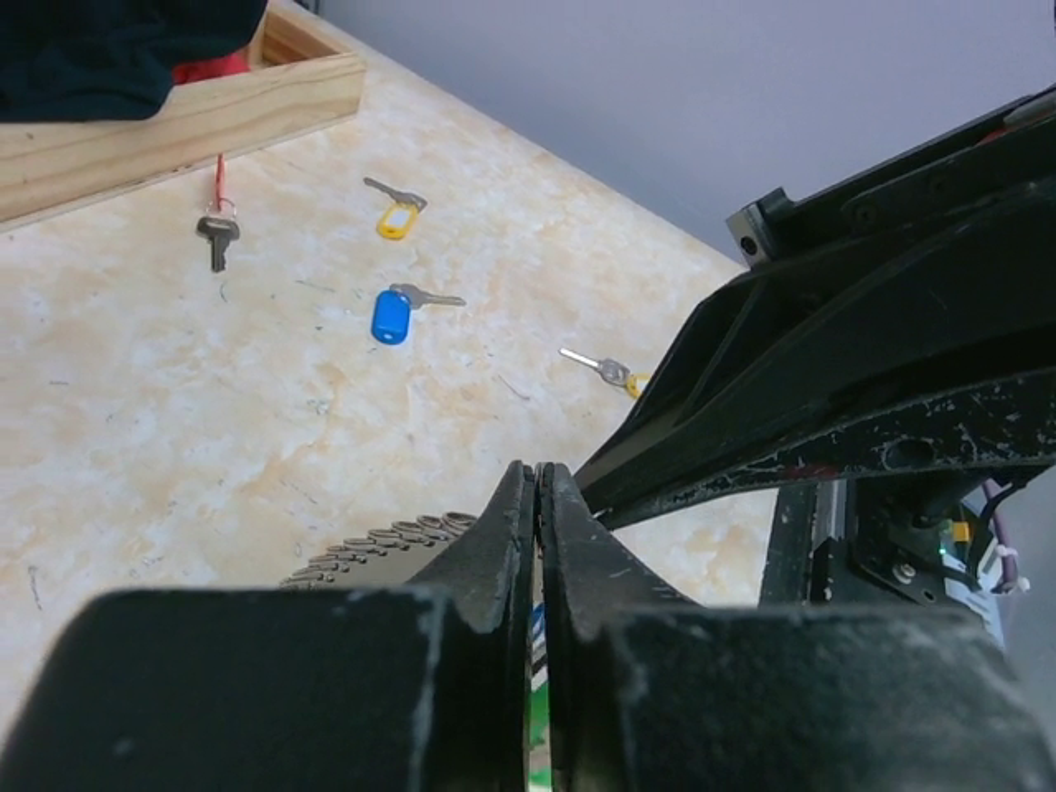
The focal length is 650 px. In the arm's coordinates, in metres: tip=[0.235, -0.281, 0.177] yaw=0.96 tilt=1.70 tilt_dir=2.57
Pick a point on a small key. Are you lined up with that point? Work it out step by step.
Small key: at (218, 230)
Going straight down, the gripper lands at: (409, 734)
Offset right in the picture ≈ -0.170 m
Offset up in the picture ≈ 0.272 m
Picture right, in the arm's axes = (cos(yaw), sin(yaw)) = (cos(0.96), sin(0.96)) = (0.574, 0.819)
Picture up, in the arm's axes = (-sin(yaw), cos(yaw)) = (-0.819, 0.574)
Move = offset right · picture right + offset up · picture up = -0.170 · (0.574, 0.819) + 0.272 · (-0.819, 0.574) = (-0.320, 0.017) m
New position = tip + move = (0.235, -0.281) + (-0.320, 0.017) = (-0.085, -0.264) m
Distance to move = √((-0.320)² + 0.017²) = 0.320 m
Lined up (within 0.02 m)? 0.320 ≥ 0.02, so no
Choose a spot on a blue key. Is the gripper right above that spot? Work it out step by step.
Blue key: at (390, 322)
Going straight down, the gripper lands at: (409, 734)
Offset right in the picture ≈ -0.052 m
Offset up in the picture ≈ 0.232 m
Picture right, in the arm's axes = (cos(yaw), sin(yaw)) = (cos(0.96), sin(0.96)) = (0.574, 0.819)
Picture up, in the arm's axes = (-sin(yaw), cos(yaw)) = (-0.819, 0.574)
Move = offset right · picture right + offset up · picture up = -0.052 · (0.574, 0.819) + 0.232 · (-0.819, 0.574) = (-0.220, 0.091) m
New position = tip + move = (0.235, -0.281) + (-0.220, 0.091) = (0.015, -0.190) m
Distance to move = √((-0.220)² + 0.091²) = 0.238 m
Lined up (within 0.02 m)? 0.238 ≥ 0.02, so no
